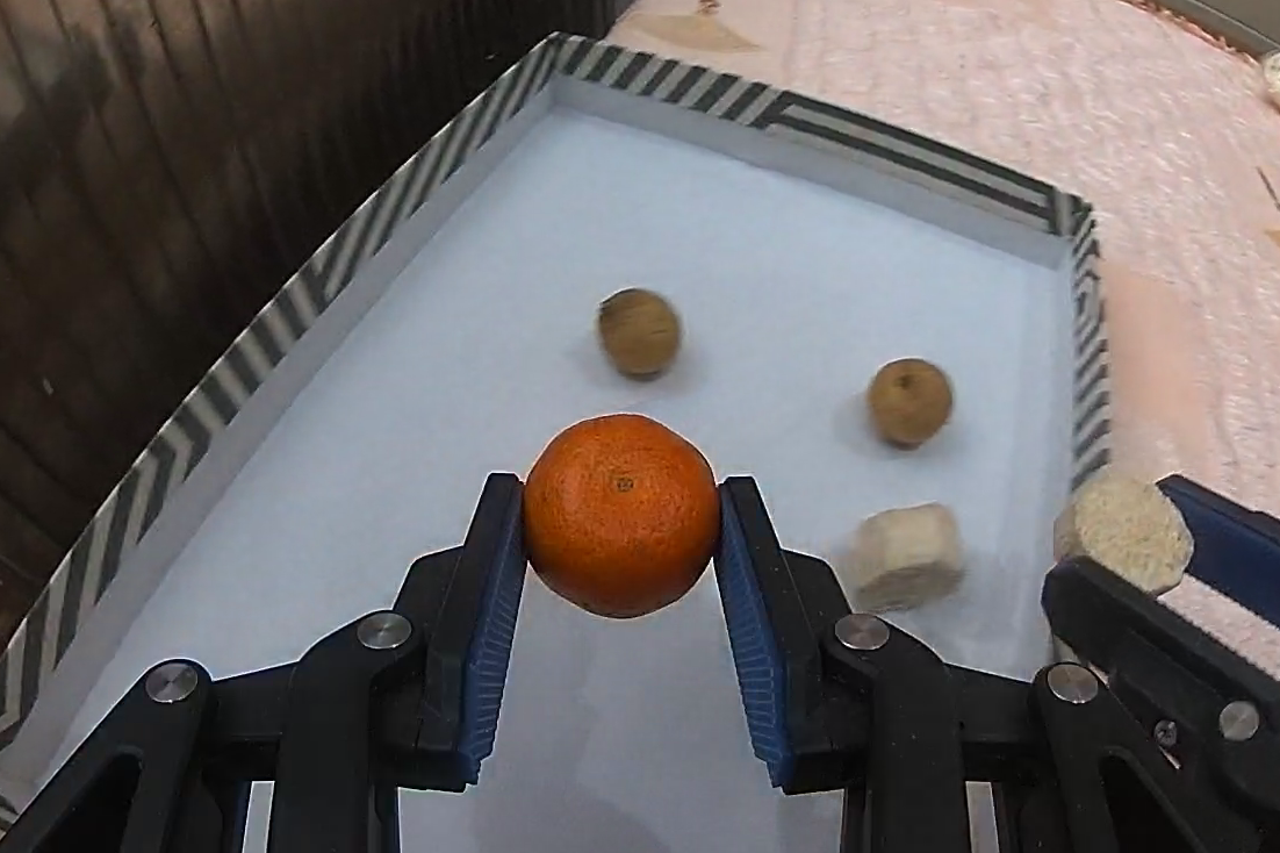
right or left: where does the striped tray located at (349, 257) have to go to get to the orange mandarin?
Right

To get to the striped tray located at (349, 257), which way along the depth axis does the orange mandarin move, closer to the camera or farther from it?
Farther

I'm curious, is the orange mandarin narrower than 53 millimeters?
Yes

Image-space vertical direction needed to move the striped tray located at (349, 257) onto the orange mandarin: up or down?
Down

